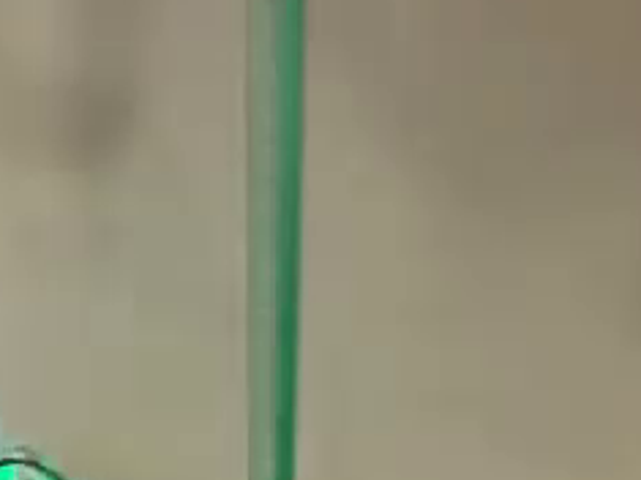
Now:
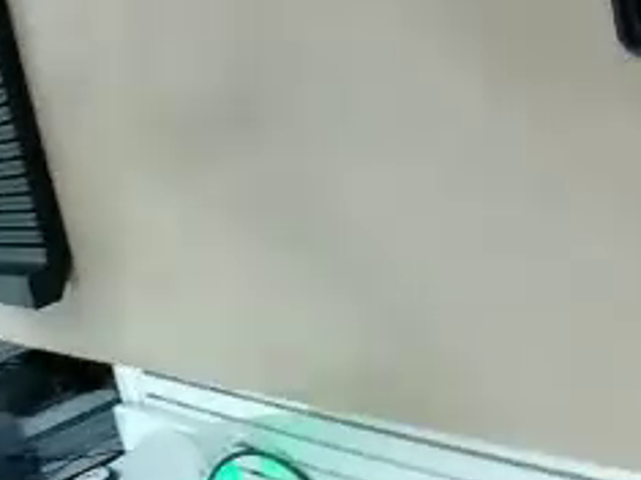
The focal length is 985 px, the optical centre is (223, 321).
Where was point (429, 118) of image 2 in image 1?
[346, 239]
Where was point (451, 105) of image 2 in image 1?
[382, 235]
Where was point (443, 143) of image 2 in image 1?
[354, 277]
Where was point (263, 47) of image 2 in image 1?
[155, 61]
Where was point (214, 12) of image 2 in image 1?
out of view
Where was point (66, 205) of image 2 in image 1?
out of view
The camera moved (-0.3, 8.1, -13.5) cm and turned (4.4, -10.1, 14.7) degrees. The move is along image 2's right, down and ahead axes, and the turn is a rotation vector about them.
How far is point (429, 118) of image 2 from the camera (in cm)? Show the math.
In image 1: (346, 239)
Lens distortion: too large to triangulate
Estimated depth ≈ 48.6 cm
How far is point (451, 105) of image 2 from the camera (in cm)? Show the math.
In image 1: (382, 235)
Lens distortion: too large to triangulate
Estimated depth ≈ 47.0 cm
